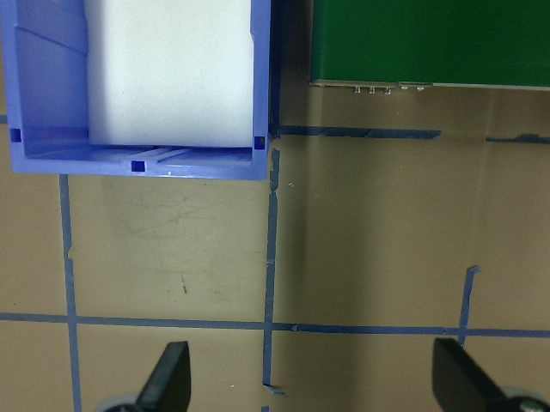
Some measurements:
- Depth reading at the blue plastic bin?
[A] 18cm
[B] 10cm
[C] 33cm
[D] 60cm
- C
